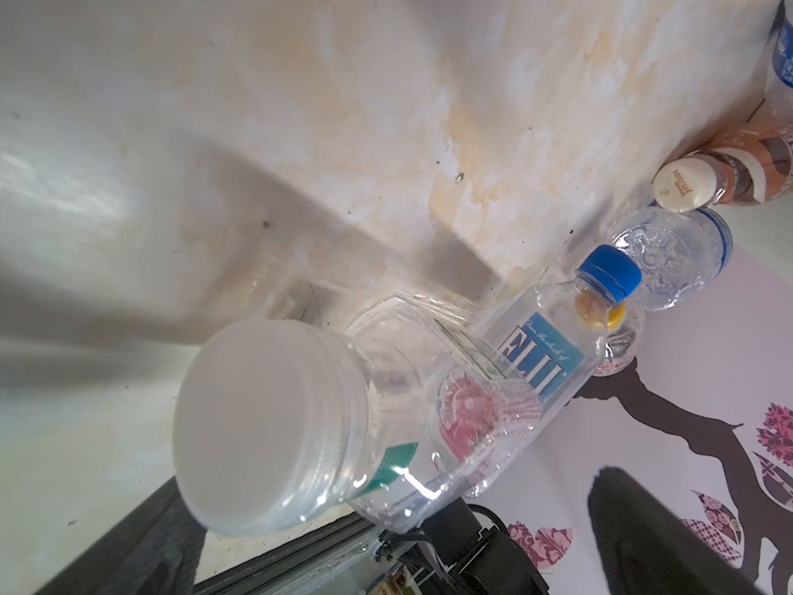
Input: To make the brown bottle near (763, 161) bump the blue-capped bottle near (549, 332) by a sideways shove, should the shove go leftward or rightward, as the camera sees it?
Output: Leftward
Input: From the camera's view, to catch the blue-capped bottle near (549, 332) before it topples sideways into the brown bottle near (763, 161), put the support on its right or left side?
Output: Right
